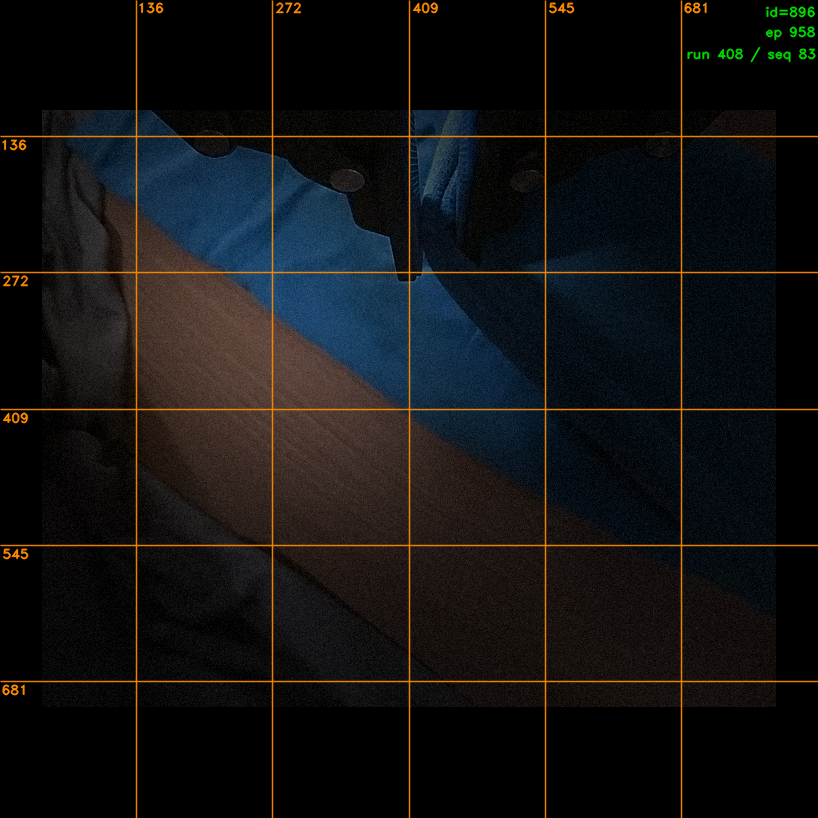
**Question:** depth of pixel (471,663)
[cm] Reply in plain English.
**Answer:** It's 23 centimeters away.

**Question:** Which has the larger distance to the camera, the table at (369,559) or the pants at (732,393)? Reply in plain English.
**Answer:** The table.

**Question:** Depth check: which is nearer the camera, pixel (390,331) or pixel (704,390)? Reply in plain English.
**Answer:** Pixel (704,390) is closest.

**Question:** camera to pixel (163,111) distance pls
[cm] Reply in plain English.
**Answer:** 5 centimeters, roughly.

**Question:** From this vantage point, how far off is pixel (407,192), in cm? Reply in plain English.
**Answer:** The camera is 8 centimeters from pixel (407,192).

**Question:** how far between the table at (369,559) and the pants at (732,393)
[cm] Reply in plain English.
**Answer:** Estimated: 19 centimeters.

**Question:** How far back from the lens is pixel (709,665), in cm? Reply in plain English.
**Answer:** Looks like 20 centimeters.

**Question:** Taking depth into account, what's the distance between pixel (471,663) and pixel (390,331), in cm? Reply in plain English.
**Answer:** It comes to 19 centimeters.

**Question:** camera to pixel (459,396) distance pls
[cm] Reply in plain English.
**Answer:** Somewhere near 19 centimeters.

